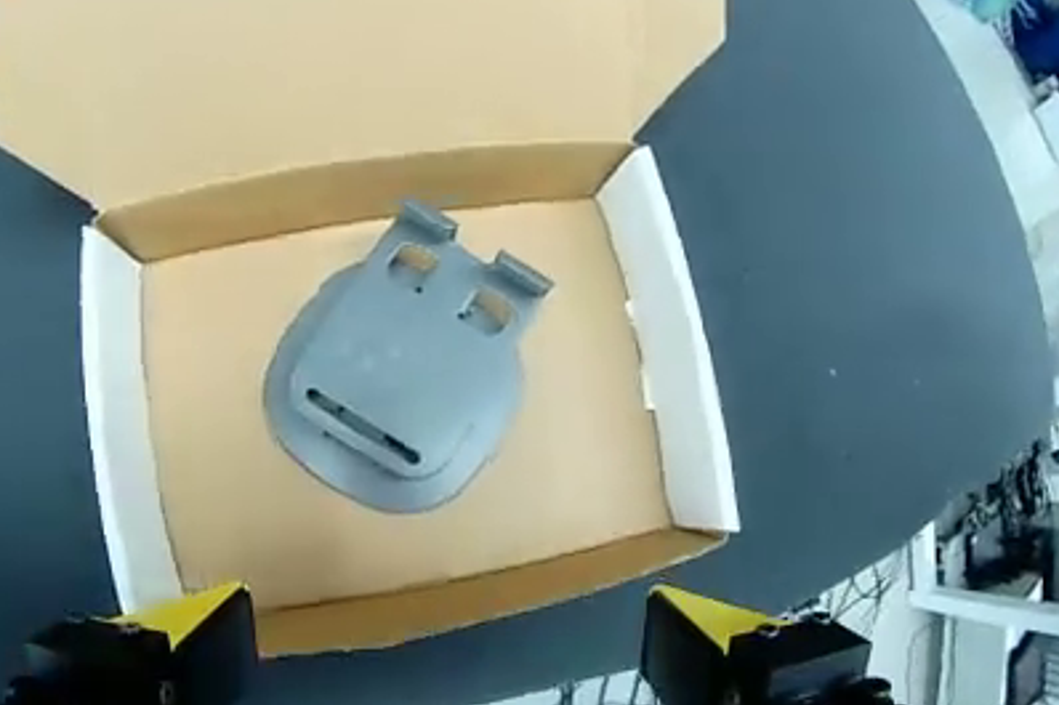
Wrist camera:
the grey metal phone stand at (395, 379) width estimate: 83 mm.
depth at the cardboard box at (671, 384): 185 mm.
